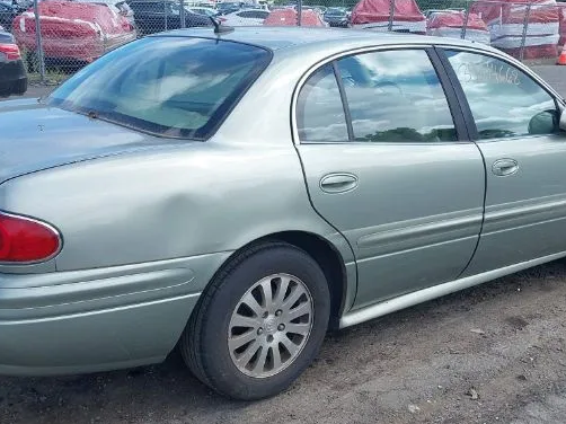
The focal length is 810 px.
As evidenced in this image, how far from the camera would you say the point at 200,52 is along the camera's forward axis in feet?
12.9

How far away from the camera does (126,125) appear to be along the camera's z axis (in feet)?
11.7

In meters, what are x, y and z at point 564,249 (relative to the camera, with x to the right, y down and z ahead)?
(1.69, 0.23, 4.86)

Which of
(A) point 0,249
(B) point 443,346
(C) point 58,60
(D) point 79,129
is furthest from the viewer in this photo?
(C) point 58,60

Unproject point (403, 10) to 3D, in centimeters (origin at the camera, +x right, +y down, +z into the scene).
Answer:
(348, -582, 2388)

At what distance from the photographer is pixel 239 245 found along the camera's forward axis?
3.18 metres

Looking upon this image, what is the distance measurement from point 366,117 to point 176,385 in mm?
1500

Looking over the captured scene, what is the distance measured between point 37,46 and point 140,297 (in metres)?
12.9

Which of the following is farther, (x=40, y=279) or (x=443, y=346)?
(x=443, y=346)

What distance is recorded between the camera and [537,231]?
450cm

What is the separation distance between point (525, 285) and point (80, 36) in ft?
40.1

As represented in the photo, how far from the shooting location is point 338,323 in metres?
3.77

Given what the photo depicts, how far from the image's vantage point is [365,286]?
374 cm

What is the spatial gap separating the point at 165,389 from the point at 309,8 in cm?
1980

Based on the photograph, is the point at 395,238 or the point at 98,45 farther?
the point at 98,45

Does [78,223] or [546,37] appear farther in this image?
[546,37]

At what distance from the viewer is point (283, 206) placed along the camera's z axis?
331 cm

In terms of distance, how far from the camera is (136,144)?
322 cm

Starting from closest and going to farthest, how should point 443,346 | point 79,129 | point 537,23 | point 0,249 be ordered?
point 0,249 → point 79,129 → point 443,346 → point 537,23

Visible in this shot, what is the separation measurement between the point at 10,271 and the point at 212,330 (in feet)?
2.71

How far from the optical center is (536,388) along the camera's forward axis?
3.70 meters

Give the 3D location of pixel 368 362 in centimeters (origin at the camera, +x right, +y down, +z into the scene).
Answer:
(42, 74, 394)

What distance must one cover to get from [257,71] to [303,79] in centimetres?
21
